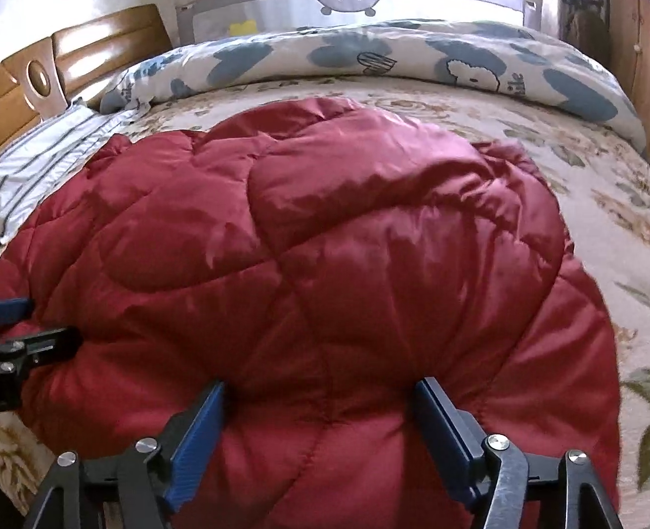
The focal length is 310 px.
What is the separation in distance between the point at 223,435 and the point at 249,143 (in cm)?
16.8

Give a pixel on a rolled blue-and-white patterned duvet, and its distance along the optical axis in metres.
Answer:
(412,63), 0.666 metres

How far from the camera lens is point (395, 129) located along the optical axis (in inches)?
7.21

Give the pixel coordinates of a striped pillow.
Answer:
[27,186]

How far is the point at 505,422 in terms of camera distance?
9.1 cm

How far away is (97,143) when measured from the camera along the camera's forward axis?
68.5 centimetres

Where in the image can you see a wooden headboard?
(2,112)

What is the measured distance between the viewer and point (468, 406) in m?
0.10

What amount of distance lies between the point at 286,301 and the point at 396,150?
0.11 m

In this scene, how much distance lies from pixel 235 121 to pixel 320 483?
0.25m

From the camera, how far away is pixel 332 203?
0.14 metres

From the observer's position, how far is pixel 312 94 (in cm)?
63.4

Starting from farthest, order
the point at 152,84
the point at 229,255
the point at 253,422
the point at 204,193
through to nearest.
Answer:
the point at 152,84 > the point at 204,193 > the point at 229,255 > the point at 253,422

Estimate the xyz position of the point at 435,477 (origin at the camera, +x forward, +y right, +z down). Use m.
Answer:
(0.080, 0.039, 0.071)

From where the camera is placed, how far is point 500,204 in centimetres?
14.0

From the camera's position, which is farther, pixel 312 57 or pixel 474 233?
pixel 312 57

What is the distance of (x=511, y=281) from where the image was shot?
0.12m

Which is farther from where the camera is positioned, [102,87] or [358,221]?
[102,87]

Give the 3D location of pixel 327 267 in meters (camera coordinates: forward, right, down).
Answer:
(0.116, 0.001, 0.001)

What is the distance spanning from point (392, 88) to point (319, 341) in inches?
28.26
